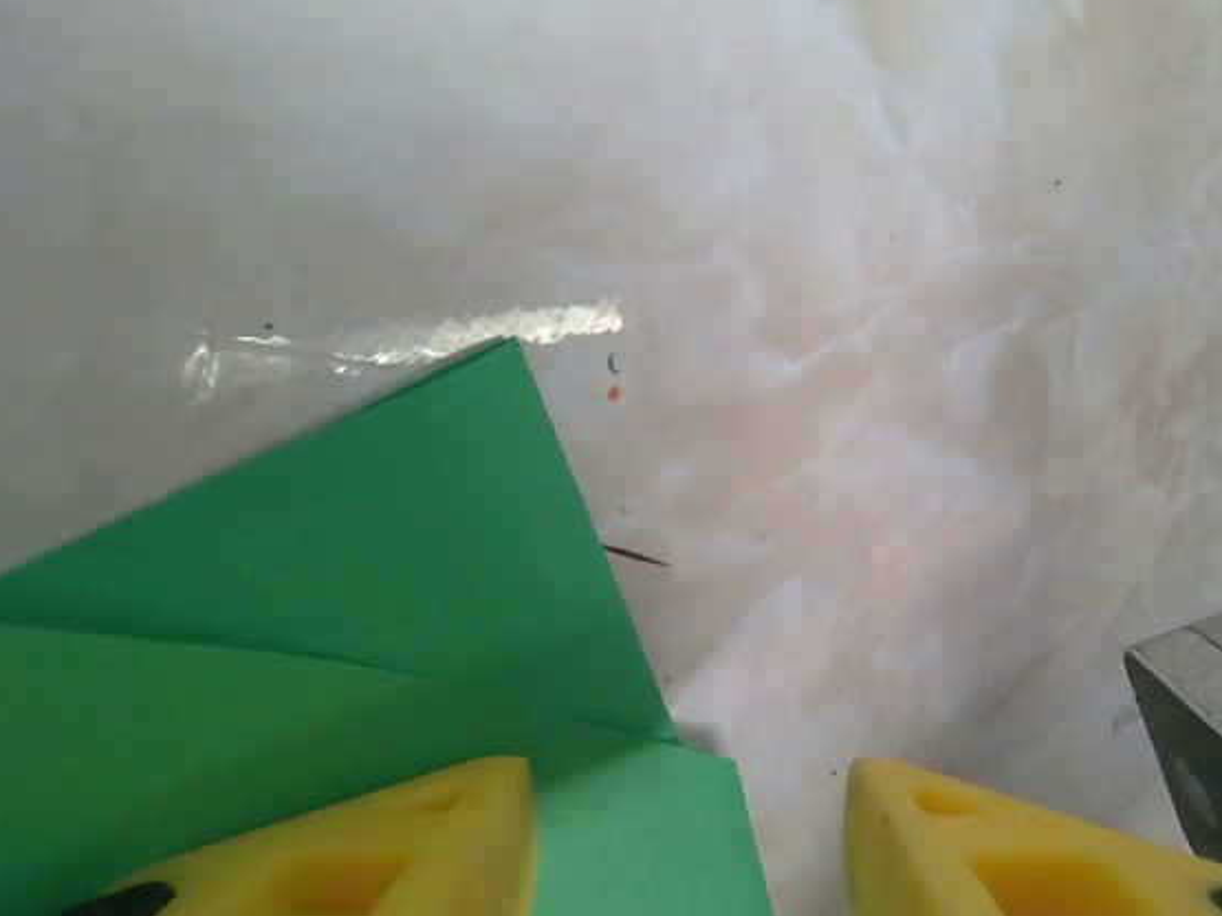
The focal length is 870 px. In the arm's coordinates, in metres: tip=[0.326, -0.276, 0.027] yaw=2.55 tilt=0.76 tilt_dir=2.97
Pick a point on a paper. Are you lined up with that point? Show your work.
Paper: at (368, 586)
Going straight down, the gripper lands at: (628, 762)
Error right in the image ≈ -0.029 m
Error up in the image ≈ 0.026 m
Image right, in the arm's axes = (cos(yaw), sin(yaw)) = (cos(2.55), sin(2.55)) = (-0.830, 0.558)
Image up, in the arm's axes = (-sin(yaw), cos(yaw)) = (-0.558, -0.830)
Move = error right × image right + error up × image up = -0.029 × (-0.830, 0.558) + 0.026 × (-0.558, -0.830) = (0.010, -0.038) m
Goal = tip + move = (0.326, -0.276) + (0.010, -0.038) = (0.336, -0.314) m
Distance to move = √(0.010² + (-0.038)²) = 0.039 m
Lined up (within 0.02 m)? 0.039 ≥ 0.02, so no
